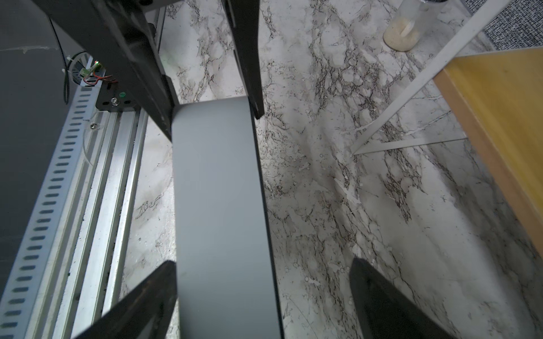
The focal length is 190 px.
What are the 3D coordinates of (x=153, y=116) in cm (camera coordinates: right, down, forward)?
(-5.8, -2.3, 9.9)

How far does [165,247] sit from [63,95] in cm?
32.2

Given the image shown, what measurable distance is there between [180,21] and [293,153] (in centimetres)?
38.1

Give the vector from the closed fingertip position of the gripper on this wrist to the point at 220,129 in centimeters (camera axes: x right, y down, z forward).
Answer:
(-2.3, -6.8, 0.3)

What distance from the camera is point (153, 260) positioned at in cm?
24.4

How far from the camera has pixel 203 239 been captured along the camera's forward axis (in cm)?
8.8

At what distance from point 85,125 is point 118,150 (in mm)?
77

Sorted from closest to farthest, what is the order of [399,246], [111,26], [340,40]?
[111,26]
[399,246]
[340,40]

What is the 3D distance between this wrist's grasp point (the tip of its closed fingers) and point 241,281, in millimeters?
16

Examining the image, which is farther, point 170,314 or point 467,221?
point 467,221

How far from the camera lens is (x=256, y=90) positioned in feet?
0.330

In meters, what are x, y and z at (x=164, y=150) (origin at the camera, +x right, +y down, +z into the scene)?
(-0.160, -0.021, 0.304)

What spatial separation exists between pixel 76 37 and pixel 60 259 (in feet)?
0.977

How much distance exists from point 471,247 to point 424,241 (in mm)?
65

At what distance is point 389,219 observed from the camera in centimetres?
27.6

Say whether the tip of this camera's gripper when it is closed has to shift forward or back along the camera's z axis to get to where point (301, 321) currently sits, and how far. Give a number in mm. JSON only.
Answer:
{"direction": "forward", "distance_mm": 132}

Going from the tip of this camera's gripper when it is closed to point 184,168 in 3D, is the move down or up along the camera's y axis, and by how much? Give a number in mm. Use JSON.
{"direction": "up", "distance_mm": 49}

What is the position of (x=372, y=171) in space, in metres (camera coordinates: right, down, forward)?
(0.173, 0.011, 0.303)

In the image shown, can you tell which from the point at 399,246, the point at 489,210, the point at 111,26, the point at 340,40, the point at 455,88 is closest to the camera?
the point at 111,26

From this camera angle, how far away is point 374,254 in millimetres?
258

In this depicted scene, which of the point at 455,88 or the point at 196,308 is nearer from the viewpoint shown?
the point at 196,308

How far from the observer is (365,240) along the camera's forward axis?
264 mm

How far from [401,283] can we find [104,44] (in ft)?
1.148

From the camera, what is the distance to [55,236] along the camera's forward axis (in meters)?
0.250

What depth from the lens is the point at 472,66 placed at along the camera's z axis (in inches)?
6.31

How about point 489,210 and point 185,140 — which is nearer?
point 185,140

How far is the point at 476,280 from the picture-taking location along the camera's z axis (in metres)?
0.250
